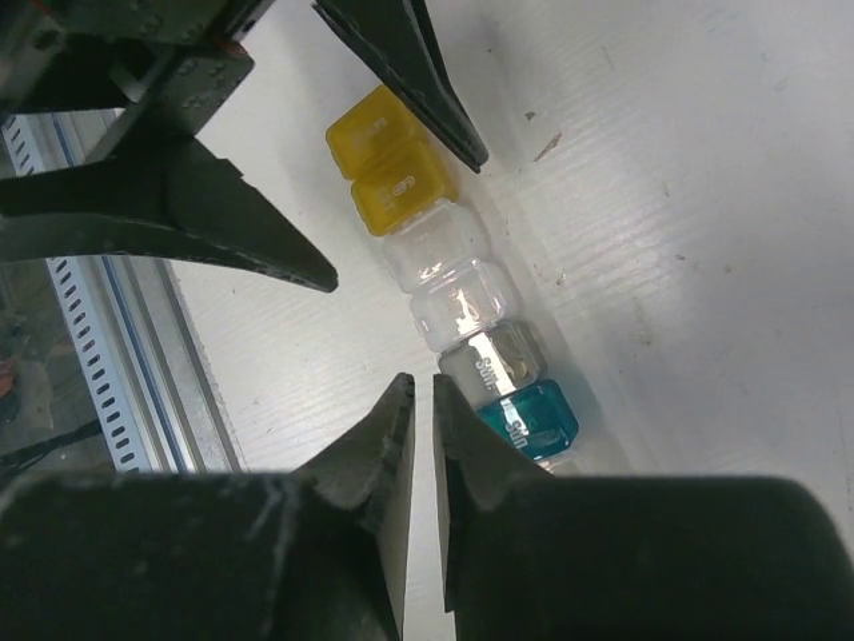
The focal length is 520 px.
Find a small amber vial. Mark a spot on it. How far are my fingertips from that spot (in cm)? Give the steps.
Where the fingertips would meet: at (423, 385), depth ≈ 14.9 cm
Small amber vial: at (410, 179), depth ≈ 22.2 cm
Forward = object depth - fingertip depth = 22.2 - 14.9 = 7.3 cm
Right of the fingertips ≈ -0.7 cm
Down from the fingertips ≈ -7.9 cm
Distance = √(forward² + right² + down²) = √(7.3² + (-0.7)² + (-7.9)²) = 10.8 cm
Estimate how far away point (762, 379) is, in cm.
19.2
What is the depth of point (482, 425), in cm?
10.3
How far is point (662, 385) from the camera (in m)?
0.21
